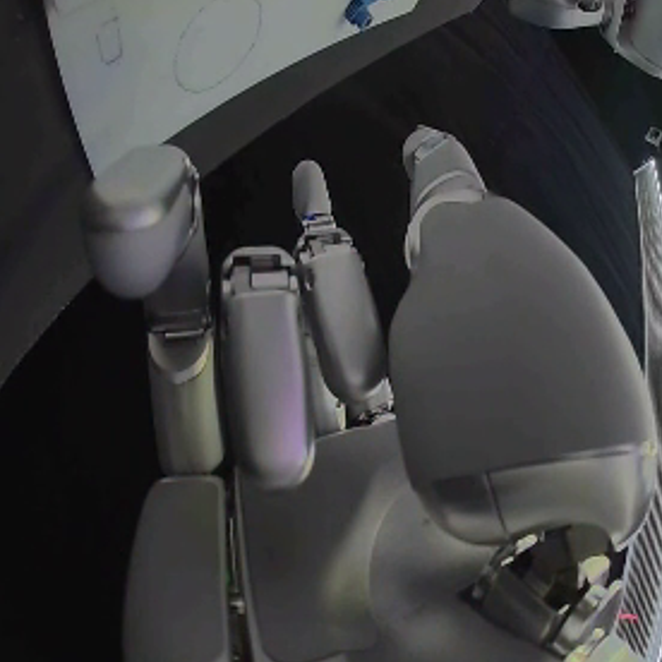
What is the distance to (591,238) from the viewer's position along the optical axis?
4.076ft

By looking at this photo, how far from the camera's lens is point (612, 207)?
1.402 metres

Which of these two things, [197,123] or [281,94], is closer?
[197,123]

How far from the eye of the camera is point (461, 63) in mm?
995

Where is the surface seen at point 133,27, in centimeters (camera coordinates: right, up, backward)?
(-9.6, 9.9, -10.5)

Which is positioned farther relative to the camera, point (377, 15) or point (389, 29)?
point (389, 29)

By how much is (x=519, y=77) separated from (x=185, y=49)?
1.629 m

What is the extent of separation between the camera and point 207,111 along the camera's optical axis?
0.676 ft

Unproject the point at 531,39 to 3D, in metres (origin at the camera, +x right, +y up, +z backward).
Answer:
(1.116, 1.304, -1.249)

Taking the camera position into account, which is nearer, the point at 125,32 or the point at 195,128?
the point at 125,32

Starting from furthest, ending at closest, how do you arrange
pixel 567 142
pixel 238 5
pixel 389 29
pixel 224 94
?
pixel 567 142, pixel 389 29, pixel 224 94, pixel 238 5

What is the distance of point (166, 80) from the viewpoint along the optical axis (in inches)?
5.88

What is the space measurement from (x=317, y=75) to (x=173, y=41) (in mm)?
220

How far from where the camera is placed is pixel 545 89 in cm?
123.3

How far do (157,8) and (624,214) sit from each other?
2.466 m

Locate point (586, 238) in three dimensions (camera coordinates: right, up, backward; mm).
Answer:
(1247, 309, -1221)

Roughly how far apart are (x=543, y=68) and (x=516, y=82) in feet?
1.310

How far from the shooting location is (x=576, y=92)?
1.401 metres

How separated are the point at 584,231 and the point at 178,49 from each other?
1728mm

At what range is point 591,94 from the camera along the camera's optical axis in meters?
1.471

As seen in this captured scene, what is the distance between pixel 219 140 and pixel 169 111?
0.094m

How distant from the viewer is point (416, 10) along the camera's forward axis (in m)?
0.349

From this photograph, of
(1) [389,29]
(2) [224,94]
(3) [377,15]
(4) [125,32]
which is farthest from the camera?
(1) [389,29]
